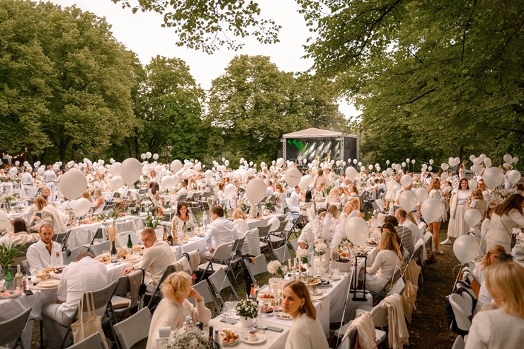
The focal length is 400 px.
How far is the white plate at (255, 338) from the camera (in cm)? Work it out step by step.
Endpoints: (240, 340), (266, 337)
Physical size ≈ 26.3 cm
Apparent size = √((266 - 240)² + (340 - 337)²) = 26 px
Distance from the camera = focal length × physical size / apparent size = 400 × 26.3 / 26 = 404.6 cm
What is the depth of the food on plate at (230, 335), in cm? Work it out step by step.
Endpoints: (220, 335), (238, 335)
Physical size ≈ 17.8 cm
Apparent size = 238 - 220 = 18 px
Distance from the camera = focal length × physical size / apparent size = 400 × 17.8 / 18 = 395.6 cm
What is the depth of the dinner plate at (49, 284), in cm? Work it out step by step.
Endpoints: (38, 285), (60, 281)
Physical size ≈ 31.7 cm
Apparent size = √((60 - 38)² + (285 - 281)²) = 22 px
Distance from the camera = focal length × physical size / apparent size = 400 × 31.7 / 22 = 576.4 cm
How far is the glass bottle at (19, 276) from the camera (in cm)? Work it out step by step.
Endpoints: (19, 264), (18, 290)
Physical size ≈ 35.5 cm
Apparent size = √((19 - 18)² + (290 - 264)²) = 26 px
Distance from the camera = focal length × physical size / apparent size = 400 × 35.5 / 26 = 546.2 cm
